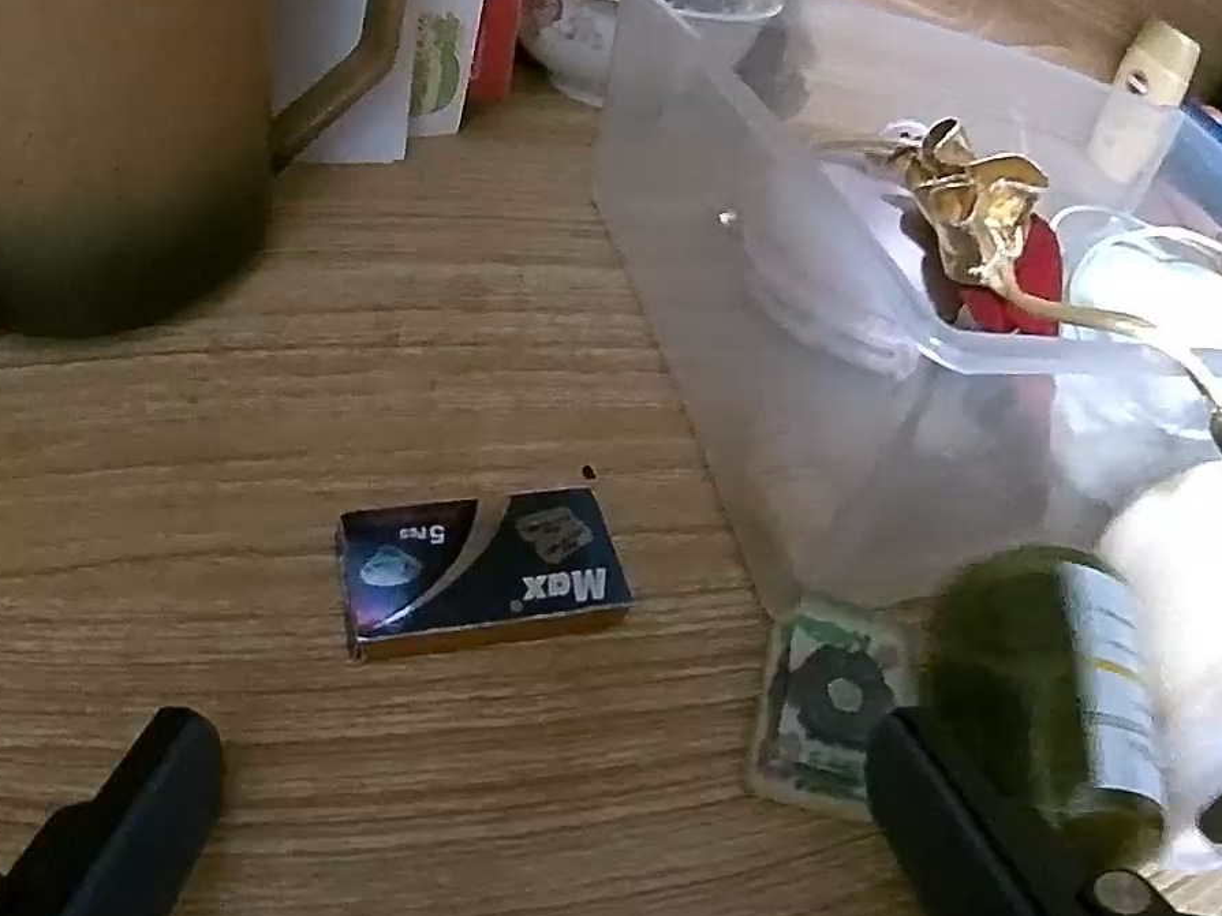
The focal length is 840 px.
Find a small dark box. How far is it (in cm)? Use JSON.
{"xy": [490, 567], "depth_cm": 14.3}
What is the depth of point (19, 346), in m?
0.17
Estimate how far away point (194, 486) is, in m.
0.15
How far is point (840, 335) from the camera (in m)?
0.12
